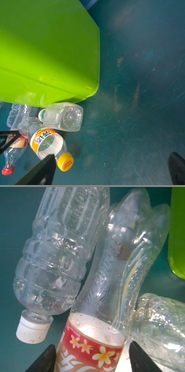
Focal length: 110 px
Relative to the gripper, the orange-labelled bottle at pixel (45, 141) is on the left.
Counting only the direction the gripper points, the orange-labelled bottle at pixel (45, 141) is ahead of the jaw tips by 132 mm.
